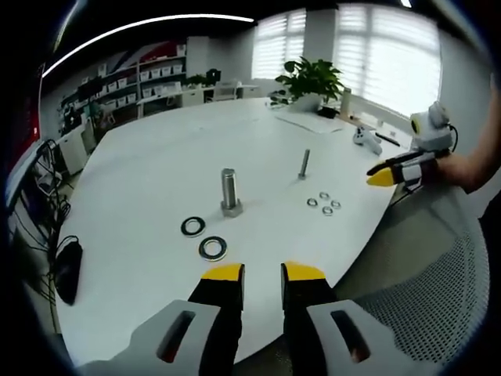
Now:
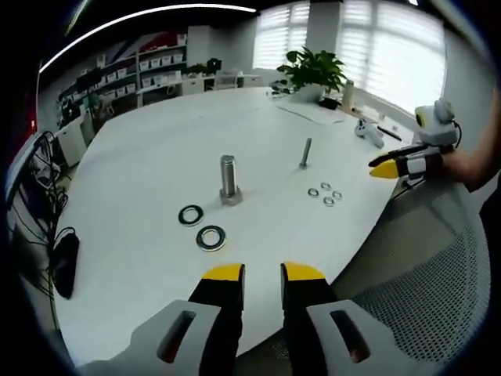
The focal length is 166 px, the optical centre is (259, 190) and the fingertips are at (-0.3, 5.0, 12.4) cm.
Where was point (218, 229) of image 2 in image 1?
[220, 239]
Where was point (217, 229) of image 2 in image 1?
[219, 239]
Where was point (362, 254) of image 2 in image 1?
[361, 261]
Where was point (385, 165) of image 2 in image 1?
[381, 174]
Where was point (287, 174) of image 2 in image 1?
[286, 184]
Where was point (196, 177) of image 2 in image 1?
[198, 189]
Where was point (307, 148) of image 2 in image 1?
[305, 159]
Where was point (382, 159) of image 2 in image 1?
[379, 168]
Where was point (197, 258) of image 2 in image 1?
[199, 267]
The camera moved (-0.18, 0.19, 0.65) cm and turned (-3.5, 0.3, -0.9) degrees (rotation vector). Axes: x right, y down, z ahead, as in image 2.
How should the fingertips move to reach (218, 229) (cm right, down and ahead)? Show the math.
Same point in image 1: (220, 239)
Lens distortion: small
With the camera's turn undone = (220, 239) rotated by (3.5, -0.3, 0.9) degrees = (219, 228)
Disparity in x = 219 − 218 = 1 px, too small to triangulate
Depth ≈ 20.1 cm
Right of the camera ≈ -5.2 cm
Down from the camera ≈ 4.9 cm
From the fingertips = (right, down, depth) − fingertips = (-5.2, 4.9, 20.1) − (-0.3, 5.0, 12.4) = (-4.9, -0.1, 7.7) cm
Would closing now pinch that exact spot? no
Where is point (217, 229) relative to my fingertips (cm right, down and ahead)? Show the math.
Same point in image 1: (219, 239)
Lens distortion: small
With the camera's turn undone = (219, 239) rotated by (3.5, -0.3, 0.9) degrees = (218, 228)
Disparity in x = 218 − 217 = 1 px, too small to triangulate
Depth ≈ 20.0 cm
Right of the camera ≈ -5.4 cm
Down from the camera ≈ 4.9 cm
From the fingertips = (right, down, depth) − fingertips = (-5.4, 4.9, 20.0) − (-0.3, 5.0, 12.4) = (-5.1, -0.1, 7.6) cm
Would closing now pinch that exact spot? no
